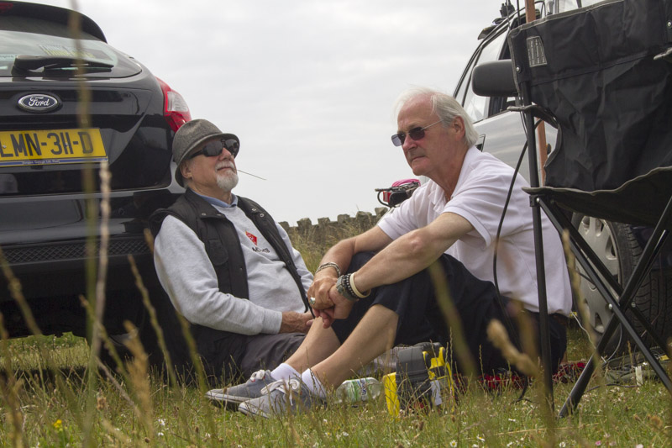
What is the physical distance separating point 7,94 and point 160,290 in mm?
1239

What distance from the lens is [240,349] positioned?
13.1ft

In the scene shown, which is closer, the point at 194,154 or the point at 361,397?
the point at 361,397

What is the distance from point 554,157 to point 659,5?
539mm

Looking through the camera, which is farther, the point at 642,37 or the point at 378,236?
the point at 378,236

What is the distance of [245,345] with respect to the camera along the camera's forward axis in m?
4.01

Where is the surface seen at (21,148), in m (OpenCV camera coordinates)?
(-1.43, -0.34, 3.53)

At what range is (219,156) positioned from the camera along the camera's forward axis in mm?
4555

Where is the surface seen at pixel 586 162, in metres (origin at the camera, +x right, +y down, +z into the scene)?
(0.73, -0.18, 2.27)

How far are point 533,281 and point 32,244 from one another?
7.27 feet

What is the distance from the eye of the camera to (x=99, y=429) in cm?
211

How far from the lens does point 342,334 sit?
3.49m

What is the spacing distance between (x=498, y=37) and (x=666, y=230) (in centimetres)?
340

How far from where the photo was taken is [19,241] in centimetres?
346

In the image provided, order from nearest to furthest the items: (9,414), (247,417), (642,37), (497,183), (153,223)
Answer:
(9,414) → (642,37) → (247,417) → (497,183) → (153,223)

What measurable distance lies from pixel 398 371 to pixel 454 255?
3.37ft

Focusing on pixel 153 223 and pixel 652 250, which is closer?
pixel 652 250

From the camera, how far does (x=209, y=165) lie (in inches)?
174

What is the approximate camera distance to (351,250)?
395 cm

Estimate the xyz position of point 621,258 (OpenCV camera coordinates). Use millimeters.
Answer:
(1347, 163, 3680)

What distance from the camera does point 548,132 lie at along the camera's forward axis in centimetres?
442

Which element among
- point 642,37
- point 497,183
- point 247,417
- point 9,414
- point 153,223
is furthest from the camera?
point 153,223

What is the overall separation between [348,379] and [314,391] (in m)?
0.27
